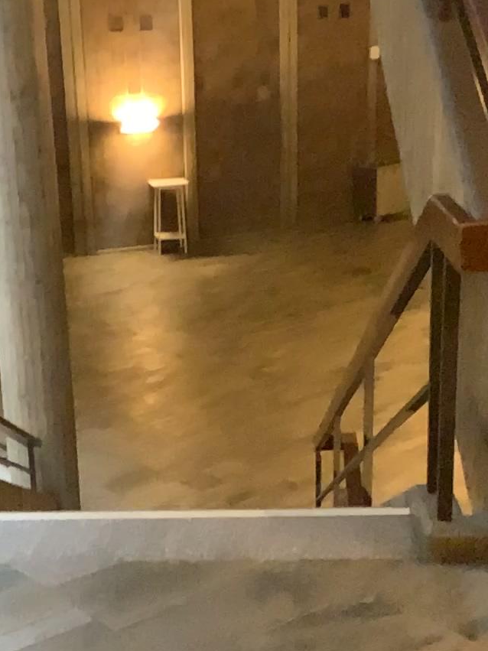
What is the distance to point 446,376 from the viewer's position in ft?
10.6

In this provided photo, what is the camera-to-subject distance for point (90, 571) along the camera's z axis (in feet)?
10.6

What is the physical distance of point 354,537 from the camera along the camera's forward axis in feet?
11.1

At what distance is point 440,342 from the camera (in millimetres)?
3207

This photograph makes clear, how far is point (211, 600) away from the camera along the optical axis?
3072mm
